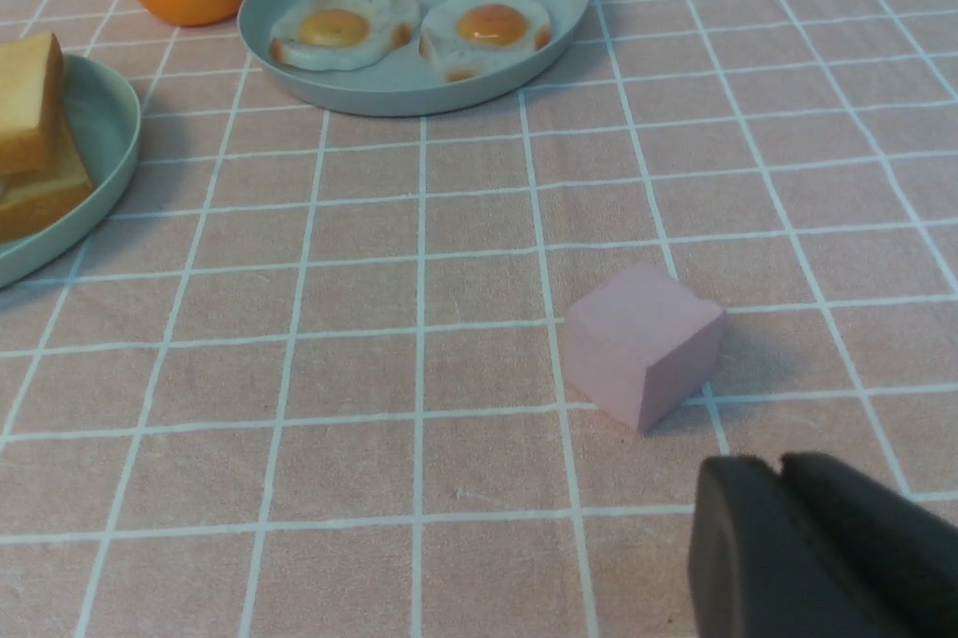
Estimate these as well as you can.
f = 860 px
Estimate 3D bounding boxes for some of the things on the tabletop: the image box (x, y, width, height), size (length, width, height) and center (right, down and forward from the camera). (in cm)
- pink cube: [561, 264, 165, 168]; [3.6, 3.5, 3.7]; [5.1, 1.3, 28.0] cm

